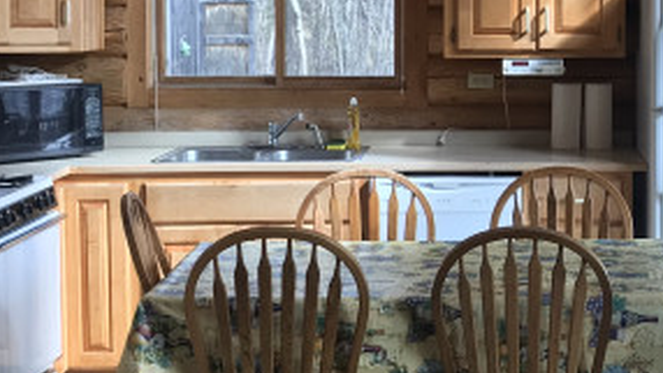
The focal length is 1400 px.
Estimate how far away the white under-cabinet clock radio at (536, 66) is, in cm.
599.6
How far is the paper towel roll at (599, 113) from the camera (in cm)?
598.4
